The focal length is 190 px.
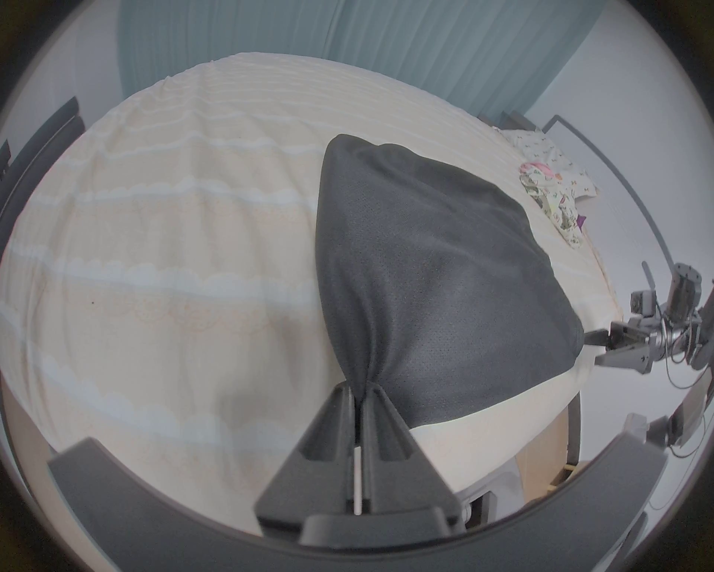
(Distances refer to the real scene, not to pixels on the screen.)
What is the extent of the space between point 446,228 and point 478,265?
0.139 feet

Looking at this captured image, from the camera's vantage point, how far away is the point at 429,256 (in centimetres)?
13.4

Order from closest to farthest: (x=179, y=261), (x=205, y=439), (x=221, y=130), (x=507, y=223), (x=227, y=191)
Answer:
(x=205, y=439) → (x=179, y=261) → (x=227, y=191) → (x=221, y=130) → (x=507, y=223)

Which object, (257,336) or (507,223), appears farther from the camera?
(507,223)

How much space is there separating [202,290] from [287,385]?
69 millimetres

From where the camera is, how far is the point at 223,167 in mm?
127

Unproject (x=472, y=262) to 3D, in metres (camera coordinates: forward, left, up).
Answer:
(0.147, -0.097, 0.020)

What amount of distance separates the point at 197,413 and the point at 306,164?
19.7 centimetres

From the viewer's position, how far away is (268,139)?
159mm

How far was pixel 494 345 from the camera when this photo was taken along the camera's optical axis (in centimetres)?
13.0

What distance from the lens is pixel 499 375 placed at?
4.80 inches

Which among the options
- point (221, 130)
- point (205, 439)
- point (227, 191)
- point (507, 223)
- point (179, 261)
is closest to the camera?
point (205, 439)

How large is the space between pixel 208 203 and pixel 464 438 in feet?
0.779

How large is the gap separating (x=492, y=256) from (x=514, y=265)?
0.039 m

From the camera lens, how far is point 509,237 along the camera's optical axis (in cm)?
18.1

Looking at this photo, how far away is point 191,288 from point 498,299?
22.4 cm

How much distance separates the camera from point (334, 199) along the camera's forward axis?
0.439 ft

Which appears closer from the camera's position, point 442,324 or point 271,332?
point 271,332

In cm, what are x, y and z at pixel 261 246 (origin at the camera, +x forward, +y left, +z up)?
(11.1, 5.8, 2.4)

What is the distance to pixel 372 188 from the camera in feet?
0.485

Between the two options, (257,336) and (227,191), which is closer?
(257,336)

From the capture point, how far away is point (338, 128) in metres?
0.206

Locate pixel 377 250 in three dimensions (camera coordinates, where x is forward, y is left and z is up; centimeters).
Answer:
(12.3, -1.4, 2.3)
